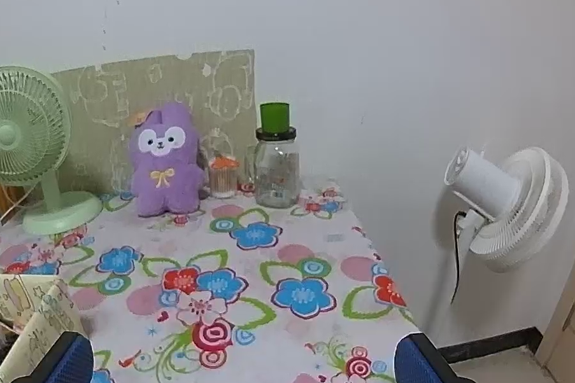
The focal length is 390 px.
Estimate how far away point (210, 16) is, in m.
0.69
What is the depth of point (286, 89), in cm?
76.1
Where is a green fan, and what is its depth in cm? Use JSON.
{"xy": [14, 114], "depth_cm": 54.0}
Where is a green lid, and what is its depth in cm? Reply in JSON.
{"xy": [272, 112], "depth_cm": 64.8}
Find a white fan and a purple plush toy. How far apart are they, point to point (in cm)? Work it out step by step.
White fan: pixel (519, 201), depth ~ 64.8 cm
Purple plush toy: pixel (166, 140), depth ~ 71.0 cm
Gap in the image plane ~ 71.0 cm
Depth gap = 71.0 - 64.8 = 6.2 cm
Total distance = sqrt(gap in the image plane**2 + depth gap**2) = sqrt(71.0**2 + 6.2**2) = 71.3 cm
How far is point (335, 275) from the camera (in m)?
0.52
